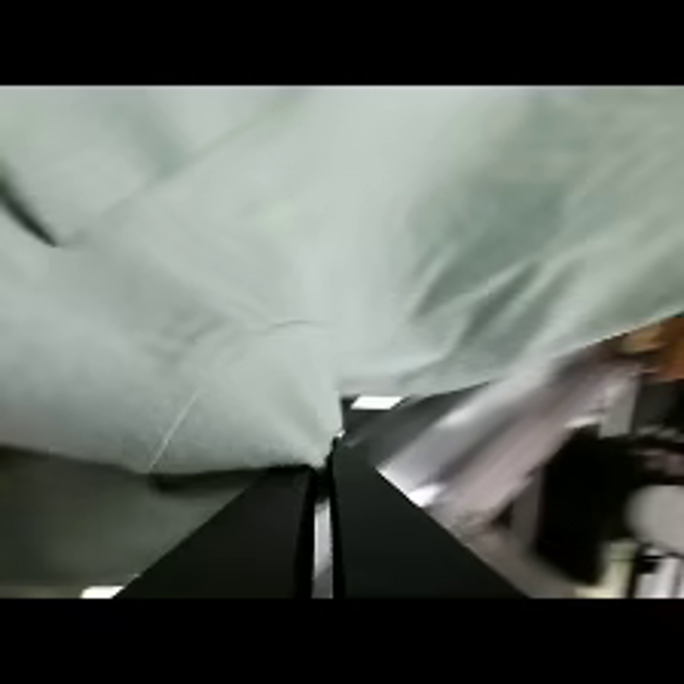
3D dist point (664, 395) to point (651, 483) - 43.9cm
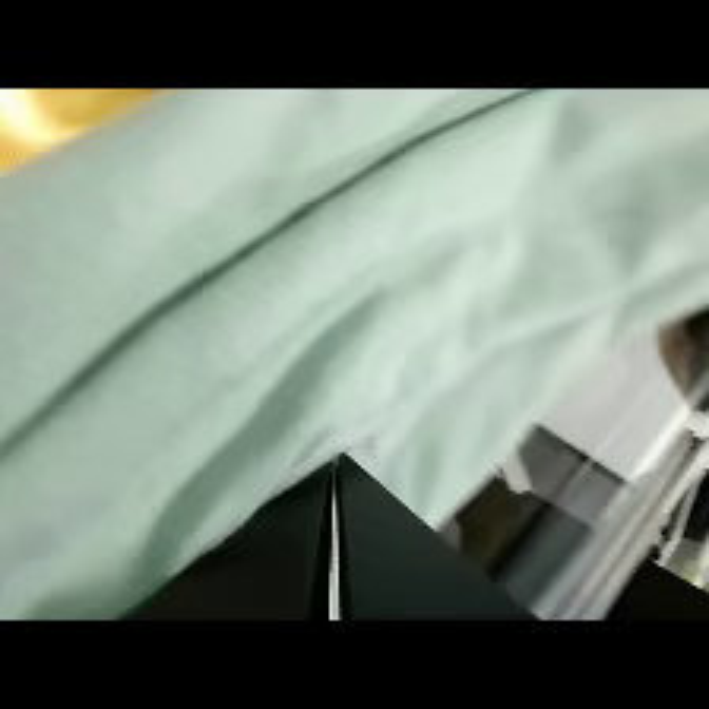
3D dist point (634, 514) to point (644, 561) - 3.7cm
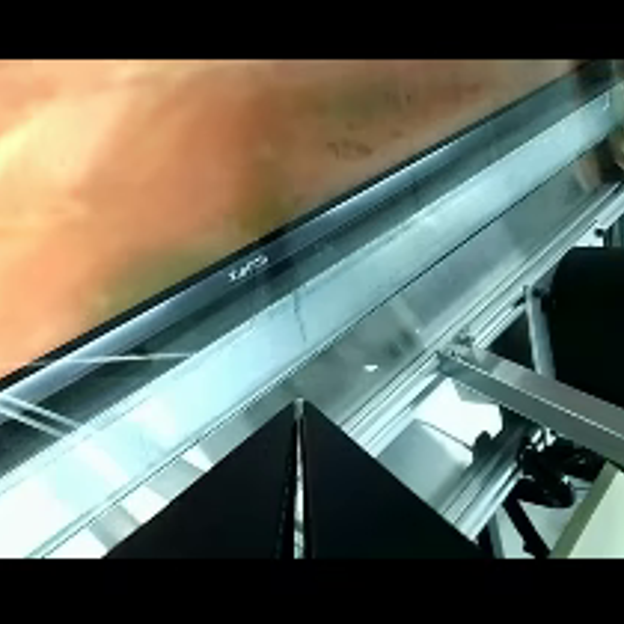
3D dist point (7, 233) to point (49, 224) - 1.7cm
